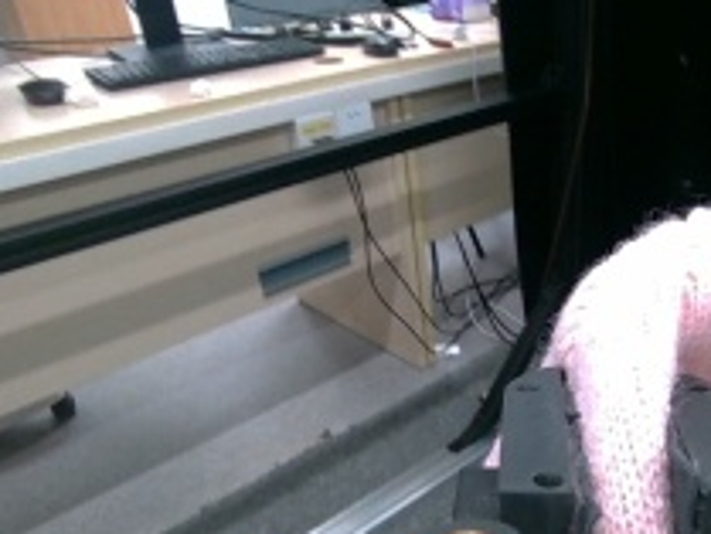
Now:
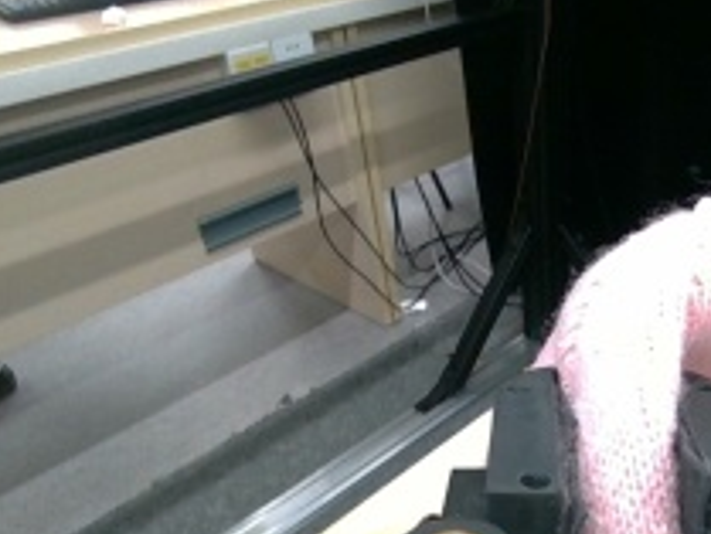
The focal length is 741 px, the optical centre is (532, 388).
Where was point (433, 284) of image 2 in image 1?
[466, 329]
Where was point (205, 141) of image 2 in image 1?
[270, 197]
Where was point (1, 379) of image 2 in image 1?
[63, 405]
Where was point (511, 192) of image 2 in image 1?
[545, 249]
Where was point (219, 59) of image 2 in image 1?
[288, 126]
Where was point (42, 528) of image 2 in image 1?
out of view
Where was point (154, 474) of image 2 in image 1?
[203, 500]
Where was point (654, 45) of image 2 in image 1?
[683, 122]
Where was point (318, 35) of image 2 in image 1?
[376, 104]
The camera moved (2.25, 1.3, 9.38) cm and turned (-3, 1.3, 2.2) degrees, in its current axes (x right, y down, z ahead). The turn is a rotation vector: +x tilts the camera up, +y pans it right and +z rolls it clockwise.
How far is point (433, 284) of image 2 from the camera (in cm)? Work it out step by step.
Match in image 1: (466, 329)
Lens distortion: small
Without the rotation = (466, 329) rotated by (3, -1.3, -2.2) degrees = (446, 293)
Parallax in x = 446 - 433 = 13 px
Pixels from centre = 446 - 532 = -86 px
Depth = (focal length × move right - pixels from centre × move ahead) / parallax = (741 × 2.25 - (-86) × 9.38) / 13 = (1667.25 - (-806.68)) / 13 = 2473.93 / 13 = 190.3 cm
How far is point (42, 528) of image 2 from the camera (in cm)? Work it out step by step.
Match in image 1: out of view, so can't triangulate
Depth by eye ≈ 127.2 cm
